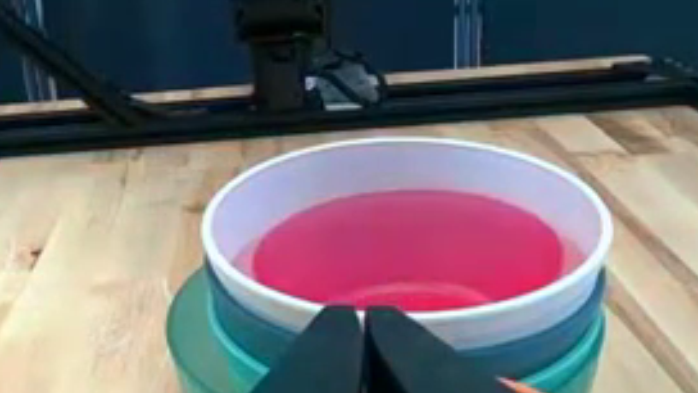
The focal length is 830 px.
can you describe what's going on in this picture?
a stack of round bowls sits on a light wooden tabletop, with a white-rimmed one that's pink inside on top and blue and teal-green ones underneath. dark gripper fingers poke in from the bottom edge. behind the table edge there's a black rail with some cables and dark blue panels.
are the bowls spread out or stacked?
stacked inside each other
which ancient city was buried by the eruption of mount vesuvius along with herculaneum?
pompeii
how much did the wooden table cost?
i can't tell what the table cost from a photo.
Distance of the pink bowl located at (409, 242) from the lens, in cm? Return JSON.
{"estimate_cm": 38.3}
